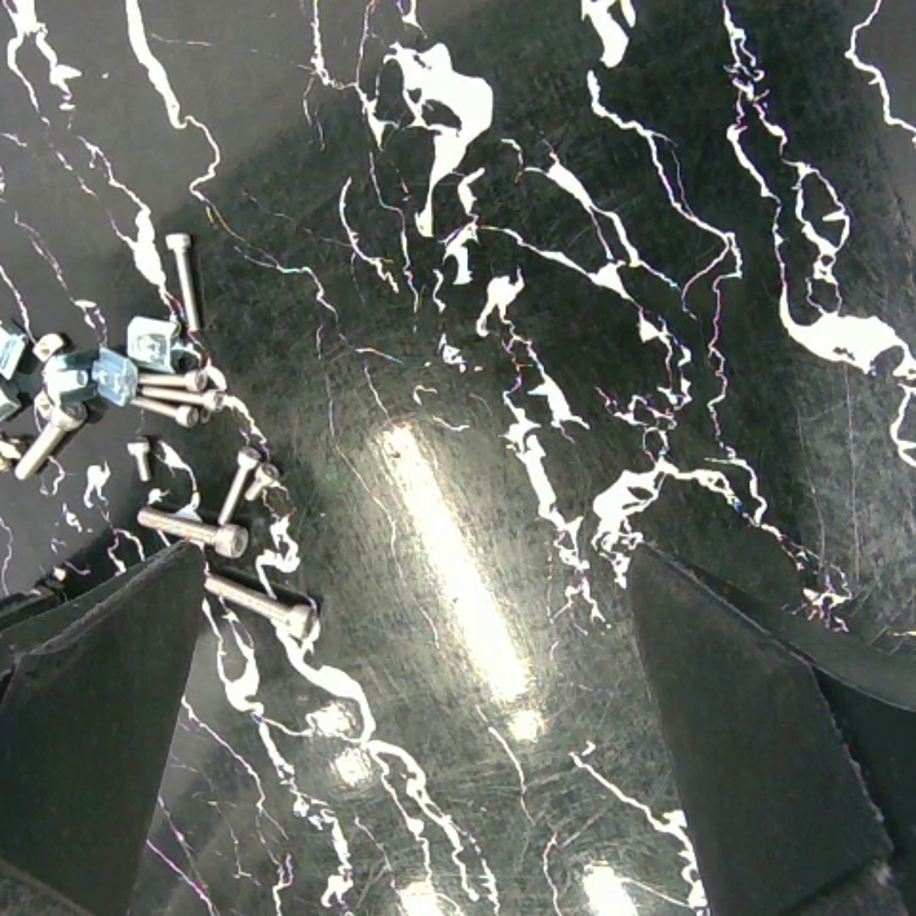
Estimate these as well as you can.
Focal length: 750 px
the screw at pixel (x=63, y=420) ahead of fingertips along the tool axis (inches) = 5
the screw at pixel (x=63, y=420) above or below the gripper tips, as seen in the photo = above
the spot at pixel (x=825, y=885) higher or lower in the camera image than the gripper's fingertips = lower
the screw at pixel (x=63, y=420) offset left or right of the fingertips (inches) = left by 6
